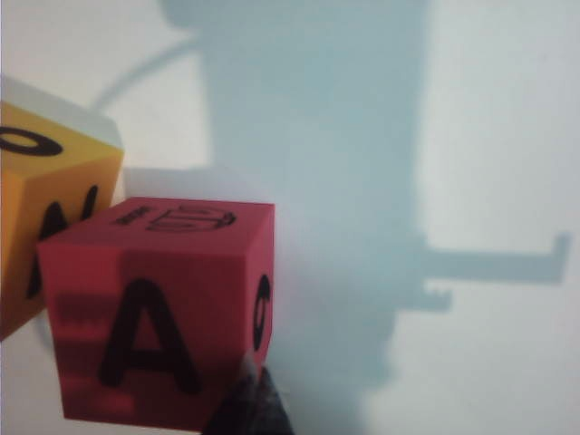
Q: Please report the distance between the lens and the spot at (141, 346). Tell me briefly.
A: From where the picture was taken, the spot at (141, 346) is about 4.1 inches away.
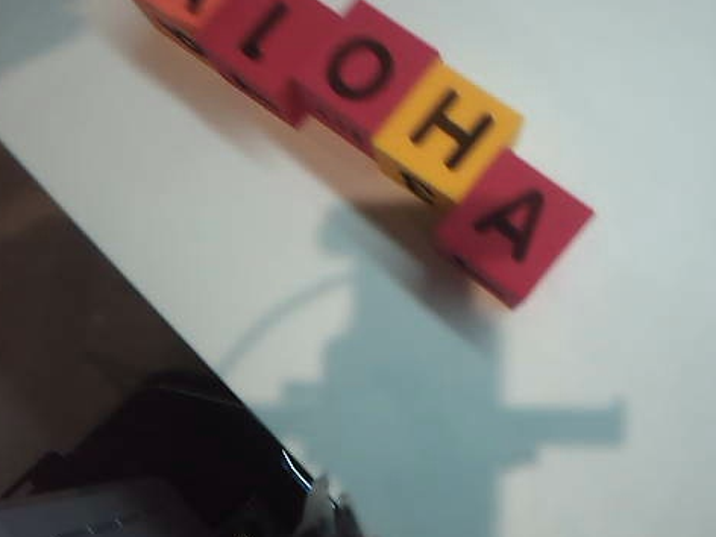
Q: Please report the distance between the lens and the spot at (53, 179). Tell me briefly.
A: From where the picture was taken, the spot at (53, 179) is about 14.9 inches away.
